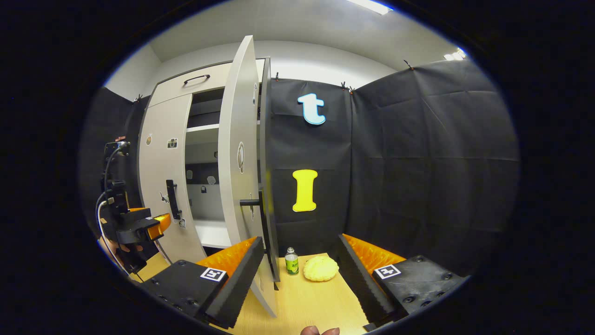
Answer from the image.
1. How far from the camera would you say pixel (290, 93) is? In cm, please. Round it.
99 centimeters
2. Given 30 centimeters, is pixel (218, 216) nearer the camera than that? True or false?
false
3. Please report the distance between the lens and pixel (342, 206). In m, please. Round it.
1.07 meters
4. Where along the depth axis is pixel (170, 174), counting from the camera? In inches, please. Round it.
14 inches
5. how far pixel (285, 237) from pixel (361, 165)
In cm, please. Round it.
80 centimeters
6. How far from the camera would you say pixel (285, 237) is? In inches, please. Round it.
38 inches
